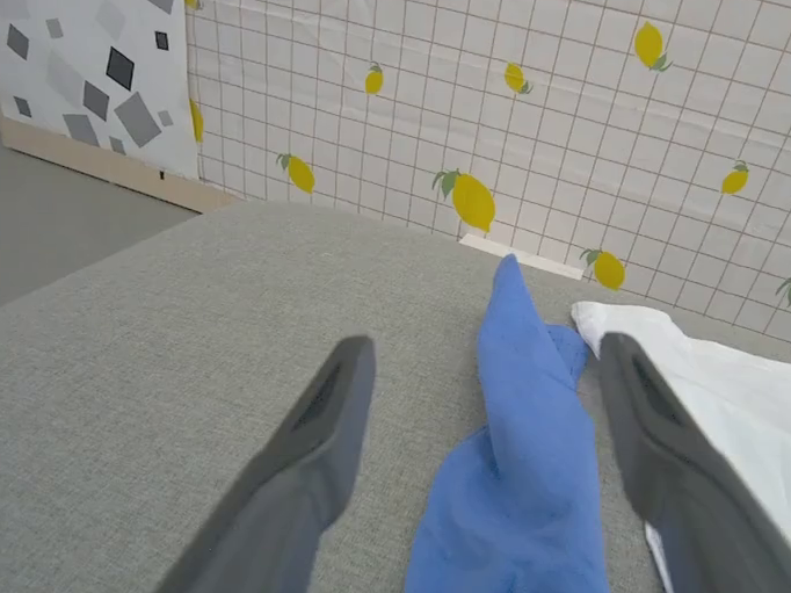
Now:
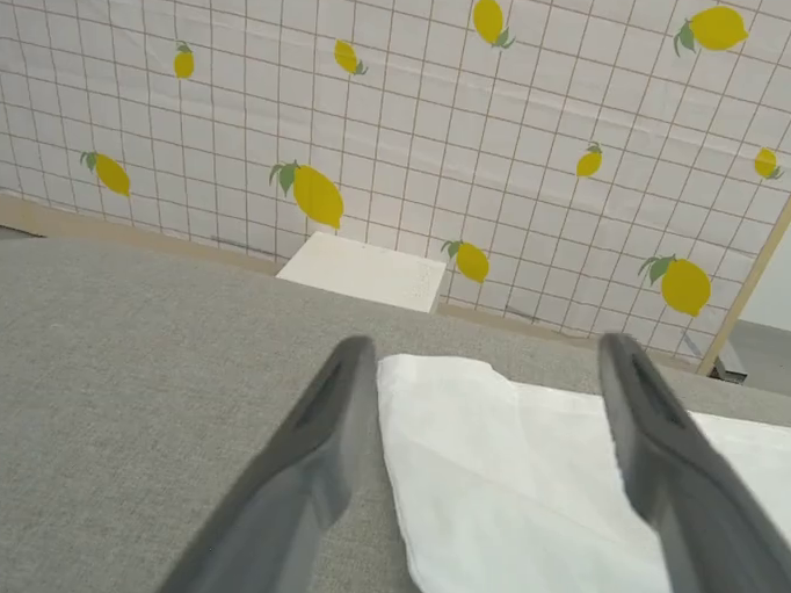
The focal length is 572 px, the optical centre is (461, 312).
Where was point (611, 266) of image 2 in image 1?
[749, 283]
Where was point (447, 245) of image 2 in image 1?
[586, 253]
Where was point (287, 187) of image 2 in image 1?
[447, 192]
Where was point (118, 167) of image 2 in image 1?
[307, 168]
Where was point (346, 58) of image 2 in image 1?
[514, 79]
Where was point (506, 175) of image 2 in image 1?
[651, 190]
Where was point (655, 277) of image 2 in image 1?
out of view
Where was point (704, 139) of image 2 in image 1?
out of view
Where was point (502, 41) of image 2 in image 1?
[660, 65]
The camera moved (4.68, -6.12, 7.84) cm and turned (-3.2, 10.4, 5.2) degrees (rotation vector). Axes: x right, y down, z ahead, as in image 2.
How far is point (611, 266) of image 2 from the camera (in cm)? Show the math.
Same point in image 1: (749, 283)
Lens distortion: small
Without the rotation = (749, 283) rotated by (3.2, -10.4, -5.2) degrees = (625, 234)
Parallax in y = 234 − 266 = -32 px
Pixels from centre = 234 − 312 = -78 px
Depth = (focal length × move down − pixels from centre × move ahead) / parallax = (572 × (-6.12) − (-78) × 7.84) / (-32) = (-3500.64 − (-611.52)) / (-32) = -2889.12 / (-32) = 90.3 cm
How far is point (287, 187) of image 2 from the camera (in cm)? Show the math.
Same point in image 1: (447, 192)
Lens distortion: small
Without the rotation = (447, 192) rotated by (3.2, -10.4, -5.2) degrees = (328, 162)
Parallax in x = 328 − 287 = 41 px
Pixels from centre = 328 − 461 = -133 px
Depth = (focal length × move right − pixels from centre × move ahead) / parallax = (572 × 4.68 − (-133) × 7.84) / 41 = (2676.96 − (-1042.72)) / 41 = 3719.68 / 41 = 90.7 cm
